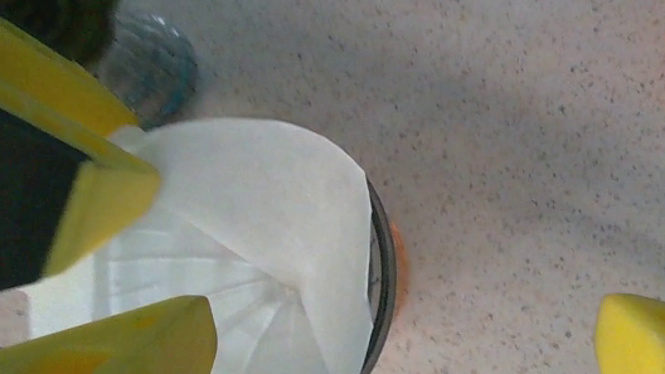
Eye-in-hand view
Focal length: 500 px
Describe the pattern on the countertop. The countertop is pale with small dark and brownish speckles.
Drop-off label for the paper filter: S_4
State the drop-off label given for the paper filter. The drop-off label for the paper filter is S_4.
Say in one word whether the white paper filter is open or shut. Open
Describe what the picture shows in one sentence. Yellow gripper fingers are near a white paper filter sitting in a dark-rimmed round holder on a speckled countertop, with a clear glass object in the background.
Which side of the fingers is the filter @ (257,209) on, and how far over? No need to be exact. 5 centimetres to the left
